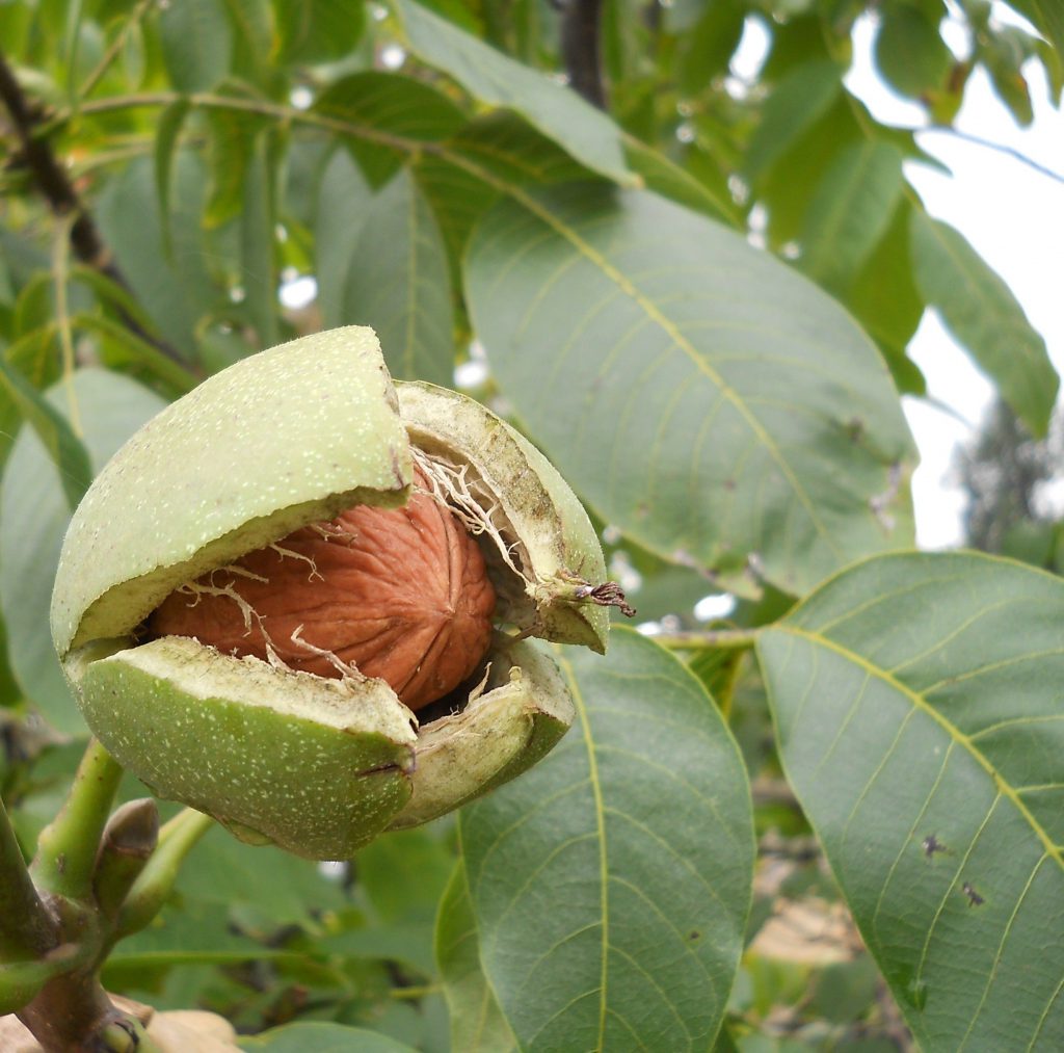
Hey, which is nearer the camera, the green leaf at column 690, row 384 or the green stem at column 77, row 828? the green stem
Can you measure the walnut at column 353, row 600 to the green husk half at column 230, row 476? about 2.3 centimetres
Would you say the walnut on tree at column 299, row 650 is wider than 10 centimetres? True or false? false
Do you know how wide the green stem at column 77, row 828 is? about 0.5 centimetres
